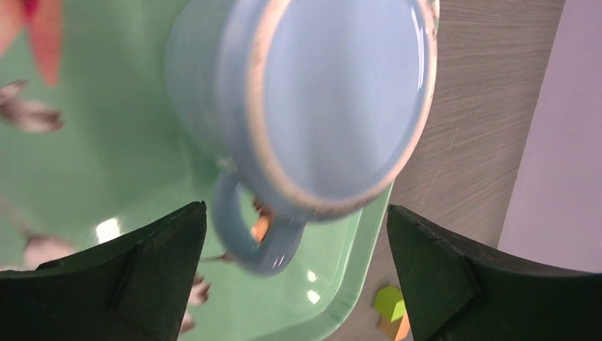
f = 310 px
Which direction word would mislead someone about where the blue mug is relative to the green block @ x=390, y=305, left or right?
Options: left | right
right
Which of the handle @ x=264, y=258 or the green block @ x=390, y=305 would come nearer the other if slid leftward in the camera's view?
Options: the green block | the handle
the green block
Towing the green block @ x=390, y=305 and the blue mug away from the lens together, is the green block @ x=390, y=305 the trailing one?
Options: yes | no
no
